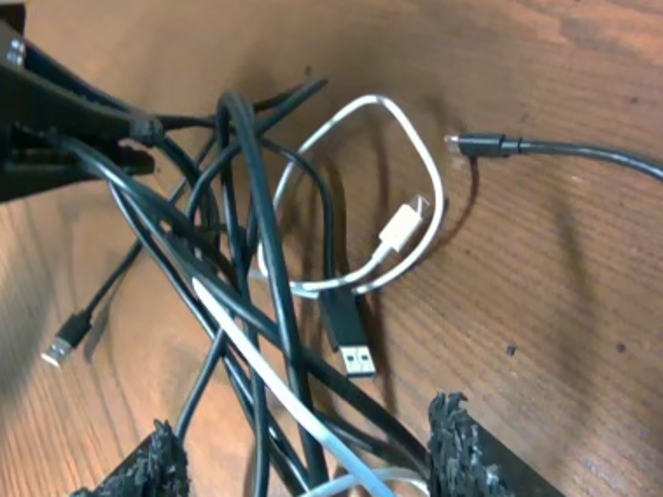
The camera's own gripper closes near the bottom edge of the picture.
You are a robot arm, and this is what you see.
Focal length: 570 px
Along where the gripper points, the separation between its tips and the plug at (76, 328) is 0.213m.
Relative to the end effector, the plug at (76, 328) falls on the left.
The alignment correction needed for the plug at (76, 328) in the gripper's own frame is 0.125m to the left and 0.099m down.
